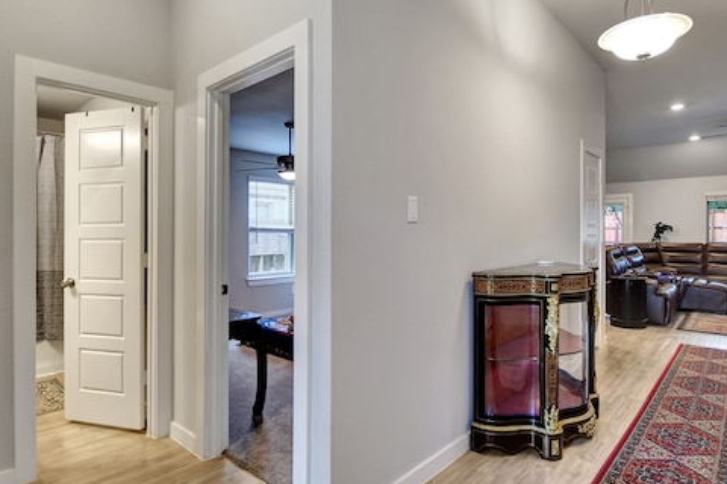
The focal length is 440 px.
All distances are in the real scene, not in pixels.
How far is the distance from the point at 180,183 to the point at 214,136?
39 centimetres

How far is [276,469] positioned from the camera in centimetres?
236

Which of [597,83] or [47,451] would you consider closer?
[47,451]

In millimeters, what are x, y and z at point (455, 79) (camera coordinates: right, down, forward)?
(511, -912, 2427)

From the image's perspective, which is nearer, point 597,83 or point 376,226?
point 376,226

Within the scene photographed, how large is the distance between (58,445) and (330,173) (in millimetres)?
2375

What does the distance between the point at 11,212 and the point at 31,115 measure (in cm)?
50

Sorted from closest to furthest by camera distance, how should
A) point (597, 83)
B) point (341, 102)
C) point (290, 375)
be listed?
point (341, 102) < point (290, 375) < point (597, 83)

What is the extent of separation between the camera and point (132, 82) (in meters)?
2.51

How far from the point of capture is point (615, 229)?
31.4 feet

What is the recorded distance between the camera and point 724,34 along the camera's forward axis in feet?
13.1

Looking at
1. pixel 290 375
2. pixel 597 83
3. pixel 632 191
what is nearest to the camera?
pixel 290 375

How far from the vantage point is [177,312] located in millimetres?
2624

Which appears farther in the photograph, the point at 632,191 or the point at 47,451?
the point at 632,191

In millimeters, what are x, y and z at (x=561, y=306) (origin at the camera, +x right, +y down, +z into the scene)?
(1098, 354, 2469)

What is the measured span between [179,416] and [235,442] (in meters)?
0.37

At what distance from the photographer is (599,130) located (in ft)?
15.2

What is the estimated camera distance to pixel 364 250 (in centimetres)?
188

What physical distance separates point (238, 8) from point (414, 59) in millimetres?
935

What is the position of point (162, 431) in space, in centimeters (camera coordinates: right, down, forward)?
(-122, 115, 268)

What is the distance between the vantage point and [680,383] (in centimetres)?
364

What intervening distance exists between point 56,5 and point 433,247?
2.35 metres

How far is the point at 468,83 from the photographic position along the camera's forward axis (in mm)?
2545
